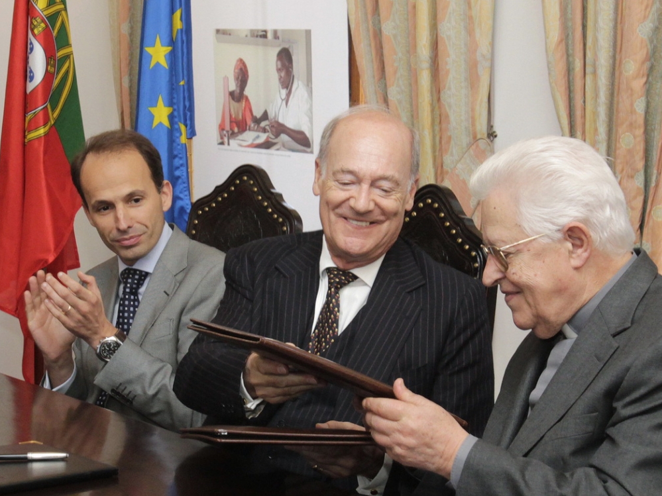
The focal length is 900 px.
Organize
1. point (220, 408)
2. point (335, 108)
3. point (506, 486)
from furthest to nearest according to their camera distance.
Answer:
point (335, 108), point (220, 408), point (506, 486)

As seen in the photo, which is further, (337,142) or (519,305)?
(337,142)

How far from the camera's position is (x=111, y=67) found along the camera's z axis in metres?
5.41

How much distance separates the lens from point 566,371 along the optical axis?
1.71 m

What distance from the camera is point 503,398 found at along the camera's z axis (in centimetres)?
195

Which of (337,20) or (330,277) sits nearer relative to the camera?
(330,277)

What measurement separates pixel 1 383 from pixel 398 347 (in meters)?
1.07

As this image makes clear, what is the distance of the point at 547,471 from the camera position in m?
1.59

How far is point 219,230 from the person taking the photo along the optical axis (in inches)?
124

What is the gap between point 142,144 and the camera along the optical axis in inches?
114

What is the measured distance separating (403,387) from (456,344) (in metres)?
0.63

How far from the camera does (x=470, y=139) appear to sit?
12.4 feet

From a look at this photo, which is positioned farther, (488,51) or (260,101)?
(260,101)

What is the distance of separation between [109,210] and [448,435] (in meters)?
1.52

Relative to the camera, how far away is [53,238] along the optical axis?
4.06 meters

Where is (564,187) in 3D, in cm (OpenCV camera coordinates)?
(44, -11, 173)

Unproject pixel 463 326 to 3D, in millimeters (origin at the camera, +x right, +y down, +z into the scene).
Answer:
(337, 201, 2314)

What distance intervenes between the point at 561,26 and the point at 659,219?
0.83 meters

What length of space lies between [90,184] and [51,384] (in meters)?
0.64

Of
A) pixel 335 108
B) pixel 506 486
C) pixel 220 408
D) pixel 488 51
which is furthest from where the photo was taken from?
pixel 335 108

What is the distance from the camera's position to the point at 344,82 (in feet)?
14.4

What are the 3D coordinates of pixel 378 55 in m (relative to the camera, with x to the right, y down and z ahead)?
(0.21, -0.86, 4.07)

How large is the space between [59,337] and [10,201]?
5.24ft
